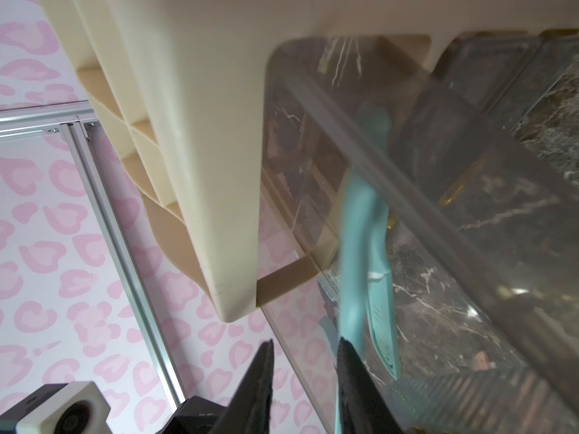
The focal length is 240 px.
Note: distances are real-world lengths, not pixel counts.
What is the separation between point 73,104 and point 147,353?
0.491m

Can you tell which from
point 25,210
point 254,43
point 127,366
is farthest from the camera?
point 127,366

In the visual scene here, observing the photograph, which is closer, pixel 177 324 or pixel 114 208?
pixel 114 208

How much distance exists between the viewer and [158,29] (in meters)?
0.048

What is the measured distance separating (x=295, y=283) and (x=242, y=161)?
0.517ft

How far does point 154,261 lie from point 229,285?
1.620 ft

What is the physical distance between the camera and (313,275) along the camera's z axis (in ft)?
0.743

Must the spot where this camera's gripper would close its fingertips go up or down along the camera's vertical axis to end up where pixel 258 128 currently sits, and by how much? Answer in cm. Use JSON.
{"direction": "up", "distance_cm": 7.6}

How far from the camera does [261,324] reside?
2.130 ft

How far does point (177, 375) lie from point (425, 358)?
20.28 inches

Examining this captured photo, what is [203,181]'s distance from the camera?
8.1 centimetres

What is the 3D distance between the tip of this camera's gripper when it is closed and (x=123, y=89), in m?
0.120

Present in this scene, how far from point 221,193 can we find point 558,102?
0.244 metres

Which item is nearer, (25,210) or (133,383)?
(25,210)

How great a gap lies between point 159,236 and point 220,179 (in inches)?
7.21

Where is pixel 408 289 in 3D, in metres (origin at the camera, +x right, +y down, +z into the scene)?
(0.181, 0.102, 0.357)

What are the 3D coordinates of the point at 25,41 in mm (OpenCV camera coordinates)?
(-350, -217, 345)

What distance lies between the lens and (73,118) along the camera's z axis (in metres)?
0.483

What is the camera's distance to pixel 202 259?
12.0cm

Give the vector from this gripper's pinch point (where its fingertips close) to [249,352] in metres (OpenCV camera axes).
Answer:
(-0.109, 0.278, 0.541)

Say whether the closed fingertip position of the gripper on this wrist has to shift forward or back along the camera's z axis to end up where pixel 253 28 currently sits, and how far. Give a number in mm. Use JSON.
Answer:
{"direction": "back", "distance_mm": 40}

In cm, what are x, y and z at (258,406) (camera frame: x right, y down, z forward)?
(-0.8, 4.8, 6.6)

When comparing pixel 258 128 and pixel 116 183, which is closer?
pixel 258 128

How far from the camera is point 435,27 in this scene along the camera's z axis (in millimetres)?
80

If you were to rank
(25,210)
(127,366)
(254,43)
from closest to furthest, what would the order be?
1. (254,43)
2. (25,210)
3. (127,366)

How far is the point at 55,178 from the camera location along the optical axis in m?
0.499

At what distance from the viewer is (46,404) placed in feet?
0.509
